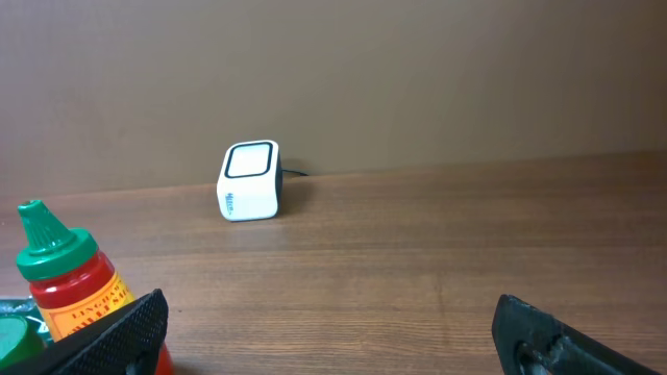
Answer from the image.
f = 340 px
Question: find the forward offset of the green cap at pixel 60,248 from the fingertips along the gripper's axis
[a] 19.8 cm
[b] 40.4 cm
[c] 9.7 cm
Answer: [c]

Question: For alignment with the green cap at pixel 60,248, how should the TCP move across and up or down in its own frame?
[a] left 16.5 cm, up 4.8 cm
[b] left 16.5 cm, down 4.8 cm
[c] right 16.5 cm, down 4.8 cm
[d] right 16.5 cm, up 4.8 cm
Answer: [b]

